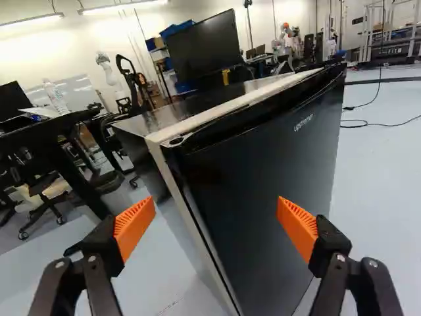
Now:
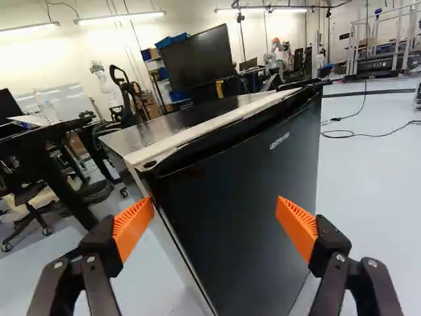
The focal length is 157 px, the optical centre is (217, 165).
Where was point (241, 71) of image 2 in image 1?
[248, 59]
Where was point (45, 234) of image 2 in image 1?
[59, 223]
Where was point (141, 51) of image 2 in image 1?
[146, 41]
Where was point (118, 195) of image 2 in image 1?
[128, 186]
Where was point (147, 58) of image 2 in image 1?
[152, 48]
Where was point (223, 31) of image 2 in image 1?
[230, 16]
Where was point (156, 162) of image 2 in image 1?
[182, 139]
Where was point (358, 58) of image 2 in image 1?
[372, 44]
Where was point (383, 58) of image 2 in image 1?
[399, 44]
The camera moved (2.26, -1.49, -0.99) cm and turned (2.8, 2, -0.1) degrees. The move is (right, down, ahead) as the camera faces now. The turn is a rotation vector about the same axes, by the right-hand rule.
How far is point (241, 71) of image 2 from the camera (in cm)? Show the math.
Match in image 1: (248, 59)
Lens distortion: small
With the camera's turn undone = (248, 59) rotated by (-2.8, -2, 0.1) degrees = (242, 70)
Disparity in x = 242 - 241 = 1 px, too small to triangulate
Estimated depth ≈ 632.4 cm
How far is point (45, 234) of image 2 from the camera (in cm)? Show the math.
Match in image 1: (59, 223)
Lens distortion: too large to triangulate
Estimated depth ≈ 139.2 cm
